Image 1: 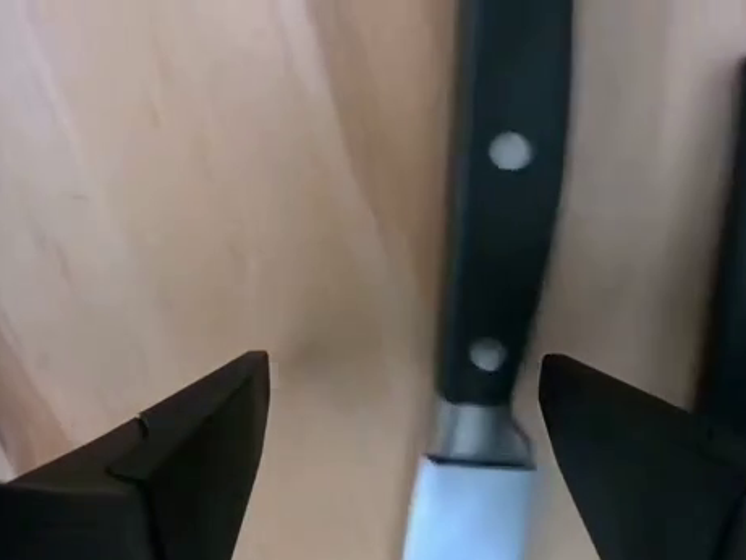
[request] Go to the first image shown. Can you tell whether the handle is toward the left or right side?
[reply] right
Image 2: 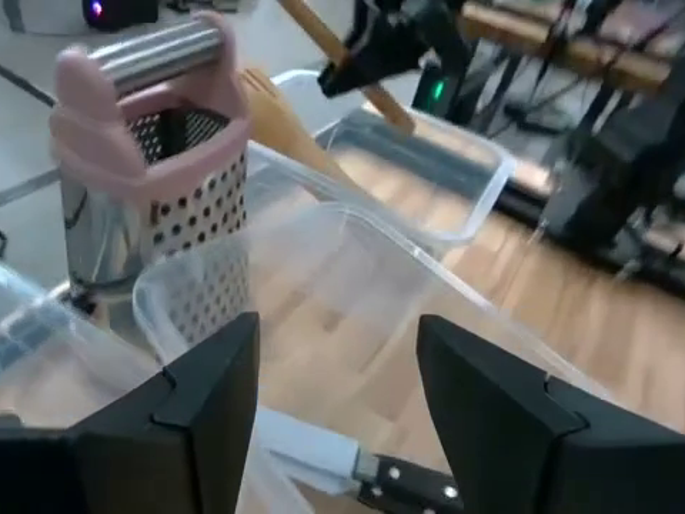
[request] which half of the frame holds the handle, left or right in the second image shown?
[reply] left
